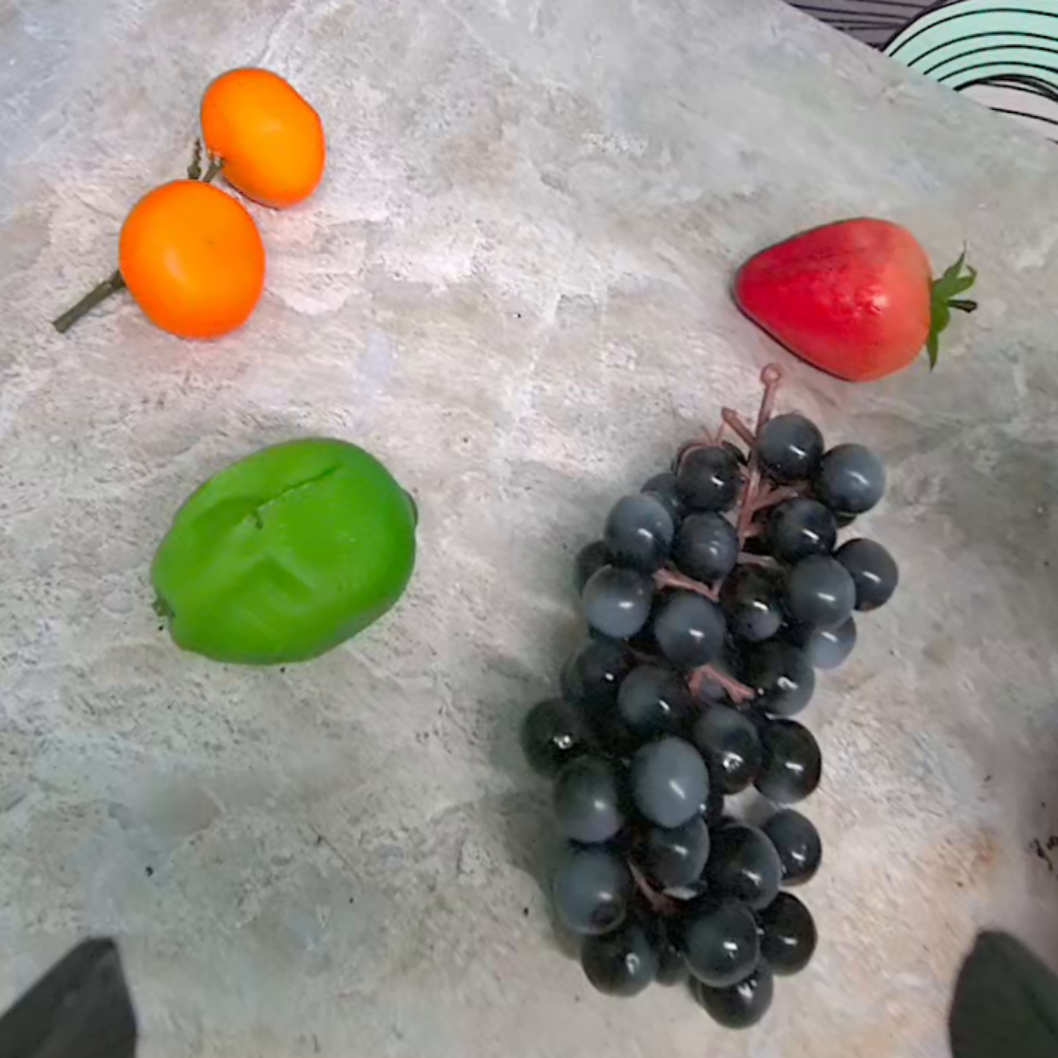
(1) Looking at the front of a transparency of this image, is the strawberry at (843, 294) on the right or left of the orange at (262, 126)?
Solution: Right
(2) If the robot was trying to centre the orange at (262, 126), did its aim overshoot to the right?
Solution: Yes
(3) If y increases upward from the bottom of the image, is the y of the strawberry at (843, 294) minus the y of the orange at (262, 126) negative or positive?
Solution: Negative
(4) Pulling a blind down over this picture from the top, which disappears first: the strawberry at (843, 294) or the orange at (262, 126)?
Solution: The orange
